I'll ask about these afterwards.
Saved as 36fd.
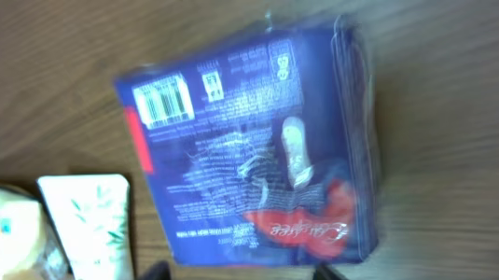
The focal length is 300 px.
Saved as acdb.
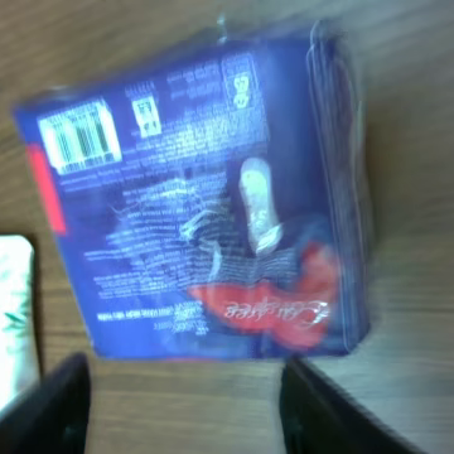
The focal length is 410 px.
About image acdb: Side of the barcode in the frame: left.
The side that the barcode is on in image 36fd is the left.
